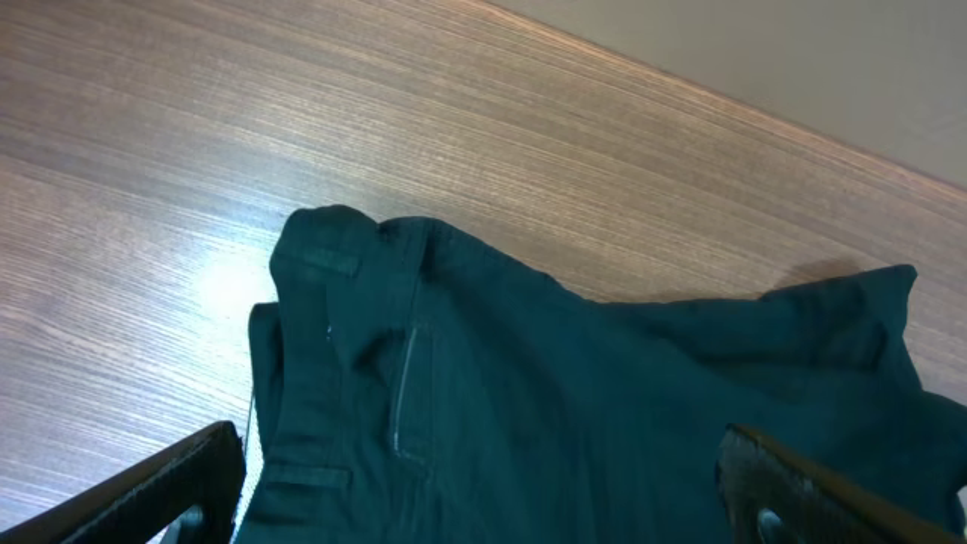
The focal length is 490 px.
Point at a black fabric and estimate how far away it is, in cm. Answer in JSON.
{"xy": [494, 410], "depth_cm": 32.7}
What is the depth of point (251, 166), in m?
0.366
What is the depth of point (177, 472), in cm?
7.5
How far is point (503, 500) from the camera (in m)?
0.319
